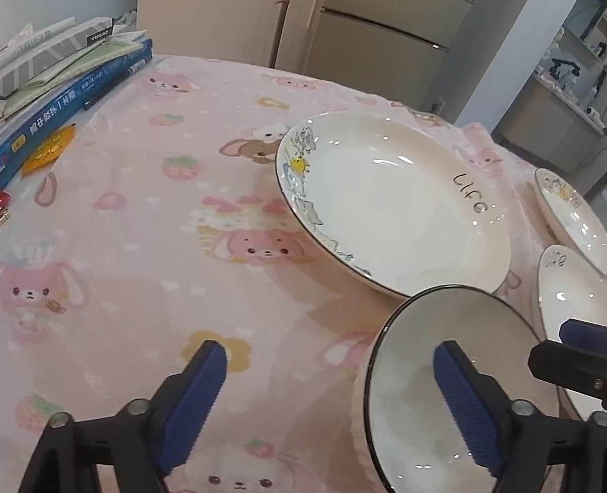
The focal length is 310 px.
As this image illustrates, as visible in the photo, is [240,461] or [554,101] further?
[554,101]

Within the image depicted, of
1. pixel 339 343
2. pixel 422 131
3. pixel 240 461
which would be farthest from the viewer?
pixel 422 131

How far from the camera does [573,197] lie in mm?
367

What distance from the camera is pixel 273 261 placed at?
0.196m

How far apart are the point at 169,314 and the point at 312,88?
0.323 m

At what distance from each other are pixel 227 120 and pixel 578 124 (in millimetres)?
1917

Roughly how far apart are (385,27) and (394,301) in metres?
1.119

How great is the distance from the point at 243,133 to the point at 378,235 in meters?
0.154

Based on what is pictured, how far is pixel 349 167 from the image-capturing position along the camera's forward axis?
0.259m

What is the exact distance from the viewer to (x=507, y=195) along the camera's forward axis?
310mm

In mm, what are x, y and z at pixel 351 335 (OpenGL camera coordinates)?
(28, -52, -176)

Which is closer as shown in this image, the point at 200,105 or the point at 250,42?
the point at 200,105

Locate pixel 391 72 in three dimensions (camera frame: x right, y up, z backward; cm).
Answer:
(33.0, 68.9, -104.1)

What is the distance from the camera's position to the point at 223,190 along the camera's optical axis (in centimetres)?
22.3

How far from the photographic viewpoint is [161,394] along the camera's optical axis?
0.075 meters

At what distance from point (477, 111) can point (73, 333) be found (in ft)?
5.286

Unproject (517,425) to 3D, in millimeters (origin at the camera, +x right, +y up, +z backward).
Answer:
(54, -46, -55)

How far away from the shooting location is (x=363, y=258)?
202 millimetres

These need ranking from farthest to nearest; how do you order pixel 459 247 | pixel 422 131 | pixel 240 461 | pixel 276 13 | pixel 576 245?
pixel 276 13 > pixel 422 131 > pixel 576 245 > pixel 459 247 > pixel 240 461

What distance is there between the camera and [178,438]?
6.7 centimetres

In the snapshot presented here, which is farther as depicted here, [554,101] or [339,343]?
[554,101]

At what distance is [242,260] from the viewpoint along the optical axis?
192mm

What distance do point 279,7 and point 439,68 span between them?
706 millimetres
